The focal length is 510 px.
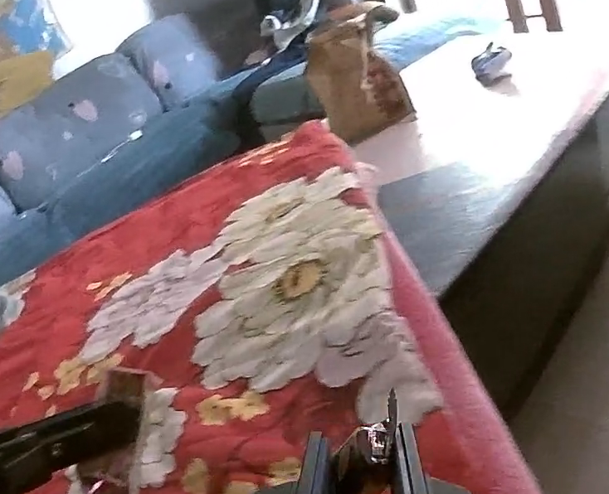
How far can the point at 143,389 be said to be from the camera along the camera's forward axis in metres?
0.212

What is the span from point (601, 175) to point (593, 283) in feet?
0.869

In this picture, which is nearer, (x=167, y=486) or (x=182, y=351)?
(x=167, y=486)

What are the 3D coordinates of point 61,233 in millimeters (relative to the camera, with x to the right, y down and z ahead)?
(-999, -86, 1947)

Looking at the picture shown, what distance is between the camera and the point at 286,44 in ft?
8.385

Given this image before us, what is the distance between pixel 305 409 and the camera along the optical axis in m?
0.274

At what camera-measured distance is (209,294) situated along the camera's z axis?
1.370 ft

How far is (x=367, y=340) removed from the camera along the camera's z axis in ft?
0.944

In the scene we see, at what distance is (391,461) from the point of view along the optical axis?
0.343 ft

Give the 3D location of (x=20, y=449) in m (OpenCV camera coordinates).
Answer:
(-0.106, 0.068, 0.155)

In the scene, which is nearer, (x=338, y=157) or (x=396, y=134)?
(x=338, y=157)

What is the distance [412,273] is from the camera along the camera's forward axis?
0.369 m

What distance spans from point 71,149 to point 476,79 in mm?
2138

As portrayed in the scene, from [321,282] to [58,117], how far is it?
265.1 centimetres

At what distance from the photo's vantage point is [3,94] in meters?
2.507

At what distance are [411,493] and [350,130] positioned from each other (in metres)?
1.038

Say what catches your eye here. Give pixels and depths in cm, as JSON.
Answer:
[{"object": "brown paper bag", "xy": [354, 75], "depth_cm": 103.5}, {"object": "brown snack wrapper", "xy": [358, 477], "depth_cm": 10.5}, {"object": "blue sofa", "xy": [47, 157], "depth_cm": 245.0}]

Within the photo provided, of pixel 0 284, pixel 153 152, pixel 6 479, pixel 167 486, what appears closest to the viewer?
pixel 6 479
